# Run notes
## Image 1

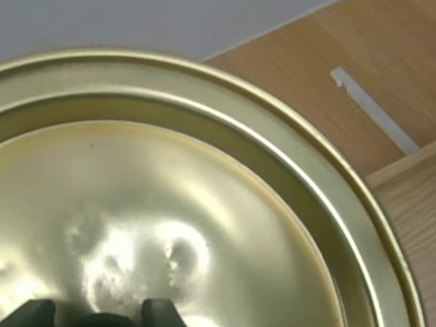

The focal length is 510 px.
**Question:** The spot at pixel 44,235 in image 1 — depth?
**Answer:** 13.2 centimetres.

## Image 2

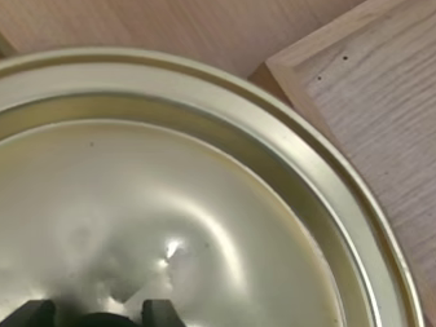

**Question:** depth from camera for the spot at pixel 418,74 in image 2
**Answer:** 23.2 centimetres.

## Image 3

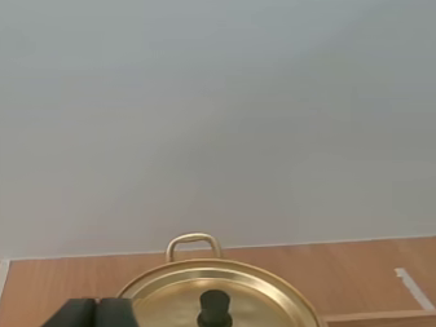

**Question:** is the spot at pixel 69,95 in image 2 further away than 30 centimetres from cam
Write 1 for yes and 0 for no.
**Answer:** 0

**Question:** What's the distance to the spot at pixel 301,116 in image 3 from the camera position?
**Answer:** 55.4 centimetres.

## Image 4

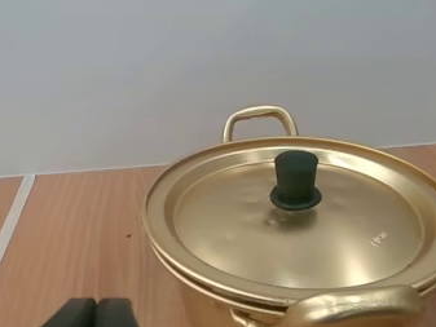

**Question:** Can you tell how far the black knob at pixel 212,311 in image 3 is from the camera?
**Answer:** 37.5 centimetres.

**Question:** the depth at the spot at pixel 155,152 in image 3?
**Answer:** 54.3 centimetres.

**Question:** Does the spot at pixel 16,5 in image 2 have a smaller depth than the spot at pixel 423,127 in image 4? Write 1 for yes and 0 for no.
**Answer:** 1

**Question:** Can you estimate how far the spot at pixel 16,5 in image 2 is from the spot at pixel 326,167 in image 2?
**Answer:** 15.0 centimetres.

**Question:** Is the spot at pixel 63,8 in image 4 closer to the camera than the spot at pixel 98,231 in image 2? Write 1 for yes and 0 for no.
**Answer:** 0

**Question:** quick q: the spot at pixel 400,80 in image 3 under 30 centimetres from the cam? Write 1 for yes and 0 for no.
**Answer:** 0

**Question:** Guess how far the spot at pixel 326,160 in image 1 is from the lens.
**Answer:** 14.1 centimetres.

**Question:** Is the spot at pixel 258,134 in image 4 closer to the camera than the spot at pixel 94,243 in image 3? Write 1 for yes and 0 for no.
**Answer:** 1

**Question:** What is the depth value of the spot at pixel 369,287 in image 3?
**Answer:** 55.9 centimetres.

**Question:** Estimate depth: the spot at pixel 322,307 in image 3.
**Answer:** 52.5 centimetres.

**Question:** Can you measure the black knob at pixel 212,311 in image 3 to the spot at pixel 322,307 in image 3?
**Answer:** 19.0 centimetres.

